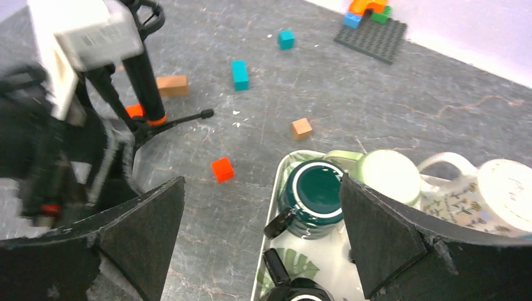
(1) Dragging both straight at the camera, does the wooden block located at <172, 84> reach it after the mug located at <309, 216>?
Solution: yes
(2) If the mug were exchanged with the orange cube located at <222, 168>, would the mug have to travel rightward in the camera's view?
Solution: no
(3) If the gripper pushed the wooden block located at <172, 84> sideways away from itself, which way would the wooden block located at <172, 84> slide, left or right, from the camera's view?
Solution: left
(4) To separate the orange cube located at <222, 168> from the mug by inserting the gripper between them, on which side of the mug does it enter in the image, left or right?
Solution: left
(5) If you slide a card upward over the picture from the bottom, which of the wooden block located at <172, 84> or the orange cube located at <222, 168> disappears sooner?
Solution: the orange cube
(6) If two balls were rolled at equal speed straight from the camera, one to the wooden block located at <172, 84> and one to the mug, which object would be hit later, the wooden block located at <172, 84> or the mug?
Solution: the wooden block
